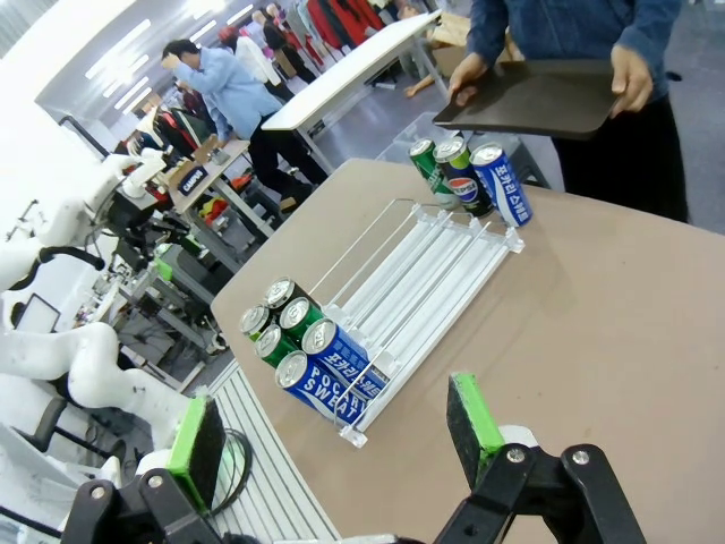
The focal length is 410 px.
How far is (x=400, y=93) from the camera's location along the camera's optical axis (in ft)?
12.468

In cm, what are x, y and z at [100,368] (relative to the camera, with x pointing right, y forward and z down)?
(-59.0, 77.8, 19.7)

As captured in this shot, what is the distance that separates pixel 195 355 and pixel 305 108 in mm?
2054

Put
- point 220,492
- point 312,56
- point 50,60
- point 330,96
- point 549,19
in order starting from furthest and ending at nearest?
point 312,56 → point 50,60 → point 330,96 → point 220,492 → point 549,19

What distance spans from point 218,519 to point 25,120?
12.217 ft

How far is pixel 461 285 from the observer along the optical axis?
610 mm

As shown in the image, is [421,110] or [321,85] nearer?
[321,85]

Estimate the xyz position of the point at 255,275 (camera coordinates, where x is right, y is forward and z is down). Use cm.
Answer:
(-28.1, 105.0, -1.3)

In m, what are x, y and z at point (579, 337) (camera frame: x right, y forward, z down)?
(0.263, 0.451, 0.068)

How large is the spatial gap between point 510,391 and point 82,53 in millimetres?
4707

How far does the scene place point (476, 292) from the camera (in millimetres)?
589

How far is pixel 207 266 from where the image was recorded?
3086 millimetres

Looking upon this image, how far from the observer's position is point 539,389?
44.2 cm

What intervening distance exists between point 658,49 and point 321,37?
4181 mm

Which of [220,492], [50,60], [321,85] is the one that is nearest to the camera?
[220,492]

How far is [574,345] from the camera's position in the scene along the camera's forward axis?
449 mm

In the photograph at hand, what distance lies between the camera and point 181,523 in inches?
2.79

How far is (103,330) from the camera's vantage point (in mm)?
841

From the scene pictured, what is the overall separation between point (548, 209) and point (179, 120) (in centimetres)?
410.1

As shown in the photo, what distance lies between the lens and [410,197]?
2.818ft

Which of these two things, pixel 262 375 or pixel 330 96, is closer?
pixel 262 375

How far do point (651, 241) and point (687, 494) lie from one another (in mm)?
333

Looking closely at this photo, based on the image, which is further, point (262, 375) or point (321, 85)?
point (321, 85)
